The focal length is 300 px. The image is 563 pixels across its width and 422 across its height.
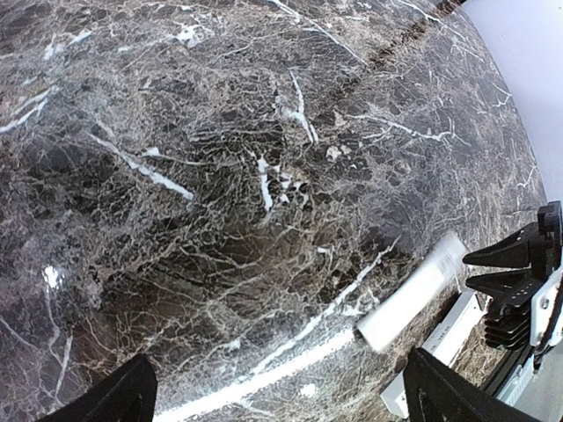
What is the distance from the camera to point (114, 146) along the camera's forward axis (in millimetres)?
179

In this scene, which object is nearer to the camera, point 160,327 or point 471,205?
point 160,327

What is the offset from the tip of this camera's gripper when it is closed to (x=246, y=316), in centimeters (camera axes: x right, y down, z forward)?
(-2.1, 1.6, 10.1)

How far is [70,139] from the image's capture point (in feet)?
0.55

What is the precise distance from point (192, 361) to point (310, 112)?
0.700ft

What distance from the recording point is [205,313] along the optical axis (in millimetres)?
184

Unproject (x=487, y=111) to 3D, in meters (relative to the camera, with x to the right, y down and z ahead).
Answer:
(0.375, -0.177, 0.418)

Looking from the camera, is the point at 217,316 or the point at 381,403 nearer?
the point at 217,316

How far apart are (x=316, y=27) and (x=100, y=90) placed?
222mm

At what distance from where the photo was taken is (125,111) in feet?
0.61

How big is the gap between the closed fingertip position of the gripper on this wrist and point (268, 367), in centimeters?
11.4

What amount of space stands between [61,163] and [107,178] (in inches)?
1.40

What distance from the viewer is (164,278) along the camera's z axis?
7.01 inches

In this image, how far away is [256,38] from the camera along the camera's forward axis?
9.55 inches

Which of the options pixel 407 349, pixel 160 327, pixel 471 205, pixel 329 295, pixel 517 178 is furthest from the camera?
pixel 517 178

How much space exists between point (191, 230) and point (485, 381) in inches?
16.32

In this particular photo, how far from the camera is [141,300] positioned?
169 mm

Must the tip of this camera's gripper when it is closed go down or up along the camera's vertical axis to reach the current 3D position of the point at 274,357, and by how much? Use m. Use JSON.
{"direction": "down", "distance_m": 0.048}

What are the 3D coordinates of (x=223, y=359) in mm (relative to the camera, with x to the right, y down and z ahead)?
(-33, 97, 182)

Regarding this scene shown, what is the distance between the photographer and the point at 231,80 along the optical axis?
224 millimetres

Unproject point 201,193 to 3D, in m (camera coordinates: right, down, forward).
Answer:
(-0.049, -0.012, 0.198)

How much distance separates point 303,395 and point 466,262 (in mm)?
186

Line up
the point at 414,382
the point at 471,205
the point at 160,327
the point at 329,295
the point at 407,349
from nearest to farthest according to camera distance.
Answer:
the point at 414,382 → the point at 160,327 → the point at 329,295 → the point at 407,349 → the point at 471,205

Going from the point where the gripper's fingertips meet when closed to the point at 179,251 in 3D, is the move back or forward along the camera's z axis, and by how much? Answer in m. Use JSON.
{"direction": "forward", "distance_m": 0.093}

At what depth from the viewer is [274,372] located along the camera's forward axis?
0.19m

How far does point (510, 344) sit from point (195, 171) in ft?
0.76

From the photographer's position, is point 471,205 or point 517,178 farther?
point 517,178
